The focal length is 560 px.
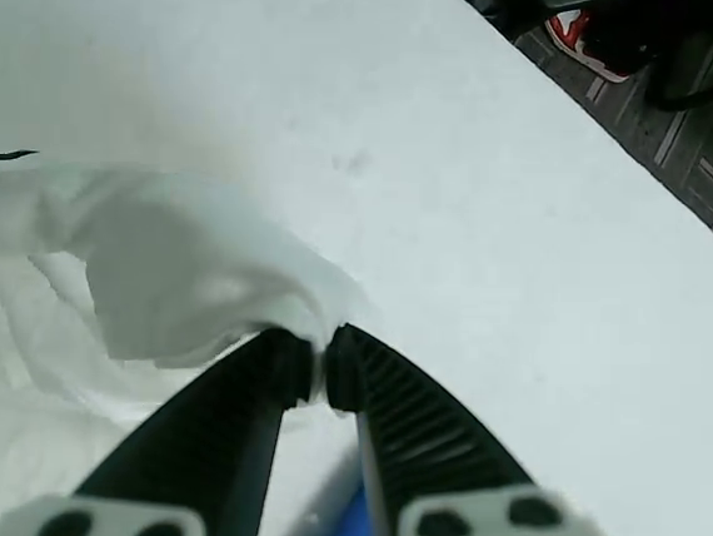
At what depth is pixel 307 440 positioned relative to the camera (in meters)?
0.293

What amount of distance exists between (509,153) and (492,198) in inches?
1.31

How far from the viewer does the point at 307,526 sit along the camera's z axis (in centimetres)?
28.9

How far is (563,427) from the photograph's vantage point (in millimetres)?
347

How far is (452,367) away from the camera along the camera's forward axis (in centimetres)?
32.8

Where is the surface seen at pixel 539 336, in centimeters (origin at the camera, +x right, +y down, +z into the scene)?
(11.3, 4.2, 35.0)

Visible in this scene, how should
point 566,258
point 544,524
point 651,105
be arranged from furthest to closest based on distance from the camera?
point 651,105 > point 566,258 > point 544,524

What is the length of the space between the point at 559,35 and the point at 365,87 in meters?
1.090

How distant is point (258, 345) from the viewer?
0.127m

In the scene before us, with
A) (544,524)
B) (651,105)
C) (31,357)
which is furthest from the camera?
(651,105)

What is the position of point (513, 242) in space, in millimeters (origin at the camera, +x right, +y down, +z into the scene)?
(98, -16, 352)

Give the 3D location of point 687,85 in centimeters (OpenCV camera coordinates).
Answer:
(78.8, -43.4, 134.7)

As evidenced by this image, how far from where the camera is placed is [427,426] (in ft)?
0.327

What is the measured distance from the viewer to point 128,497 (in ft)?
0.266

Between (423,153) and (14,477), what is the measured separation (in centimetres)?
26.6

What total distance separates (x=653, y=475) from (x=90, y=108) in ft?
1.299

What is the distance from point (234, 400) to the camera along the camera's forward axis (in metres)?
0.107

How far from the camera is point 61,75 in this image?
0.278m

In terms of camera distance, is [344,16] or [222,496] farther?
[344,16]

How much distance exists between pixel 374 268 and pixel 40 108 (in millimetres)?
187

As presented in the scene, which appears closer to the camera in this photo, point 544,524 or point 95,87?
point 544,524

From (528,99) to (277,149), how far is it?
17.2 centimetres
